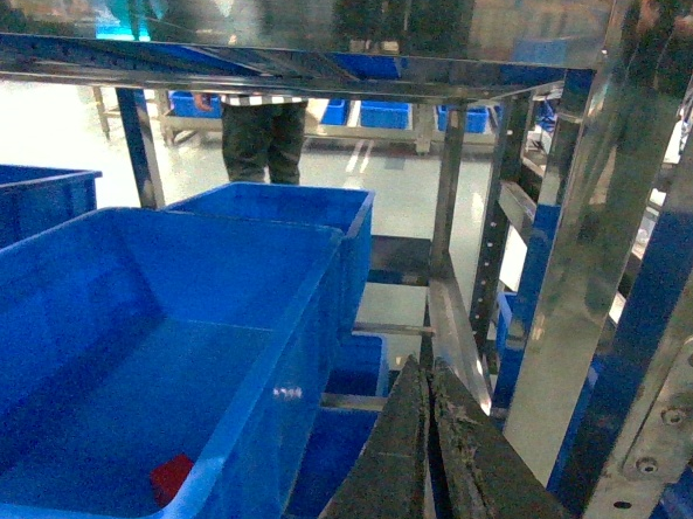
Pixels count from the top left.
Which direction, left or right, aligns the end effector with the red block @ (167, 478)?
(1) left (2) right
1
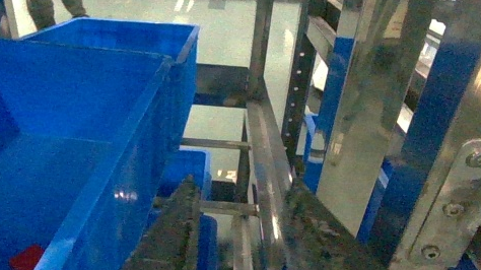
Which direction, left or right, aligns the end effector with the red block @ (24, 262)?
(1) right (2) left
2
